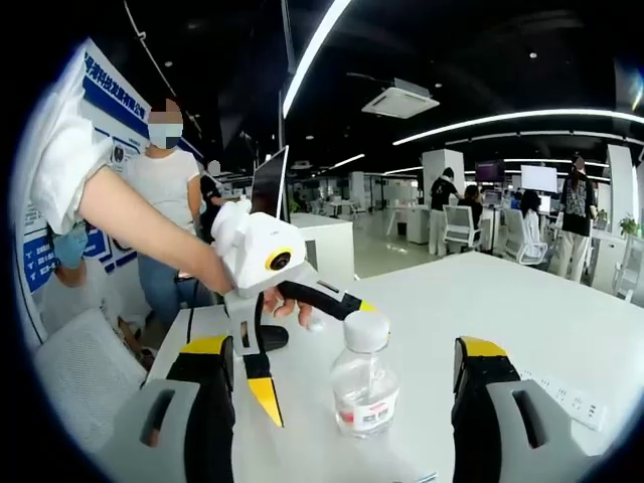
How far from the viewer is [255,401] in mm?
222

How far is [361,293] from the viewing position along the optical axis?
564mm

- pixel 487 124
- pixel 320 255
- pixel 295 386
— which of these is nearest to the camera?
pixel 295 386

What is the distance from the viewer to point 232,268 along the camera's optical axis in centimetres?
16.9

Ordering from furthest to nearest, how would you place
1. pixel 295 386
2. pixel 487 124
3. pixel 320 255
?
pixel 487 124
pixel 320 255
pixel 295 386

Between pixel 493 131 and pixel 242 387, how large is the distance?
5740 millimetres

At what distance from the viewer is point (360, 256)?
347.3 cm

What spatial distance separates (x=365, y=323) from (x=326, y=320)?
329 mm

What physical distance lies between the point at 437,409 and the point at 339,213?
4997 mm

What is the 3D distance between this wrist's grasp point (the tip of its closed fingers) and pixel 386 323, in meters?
0.023

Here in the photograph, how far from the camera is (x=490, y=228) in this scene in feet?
9.096

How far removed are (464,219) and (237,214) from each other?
2.892 metres

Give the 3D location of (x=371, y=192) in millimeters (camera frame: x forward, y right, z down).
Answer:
(5067, 816, -1338)

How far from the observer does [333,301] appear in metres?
0.222

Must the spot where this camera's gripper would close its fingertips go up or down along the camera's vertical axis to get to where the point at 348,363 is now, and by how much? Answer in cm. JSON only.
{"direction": "down", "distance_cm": 3.1}

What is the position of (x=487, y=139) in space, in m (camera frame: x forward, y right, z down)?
(3.795, 3.691, -2.674)

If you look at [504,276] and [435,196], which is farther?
[435,196]

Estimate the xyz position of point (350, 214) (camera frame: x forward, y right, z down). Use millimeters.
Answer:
(5141, 294, -787)

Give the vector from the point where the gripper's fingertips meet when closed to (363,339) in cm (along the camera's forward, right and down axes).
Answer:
(0.2, 0.5, 0.6)

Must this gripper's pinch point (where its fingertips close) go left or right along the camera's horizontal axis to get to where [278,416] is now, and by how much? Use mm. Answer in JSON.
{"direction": "left", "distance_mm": 60}

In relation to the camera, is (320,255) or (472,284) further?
(320,255)

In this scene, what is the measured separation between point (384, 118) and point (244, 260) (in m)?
4.376

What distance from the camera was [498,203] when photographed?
99.10 inches

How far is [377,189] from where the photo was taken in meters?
5.076

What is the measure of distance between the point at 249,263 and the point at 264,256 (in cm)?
1.4

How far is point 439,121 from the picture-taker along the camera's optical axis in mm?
3434
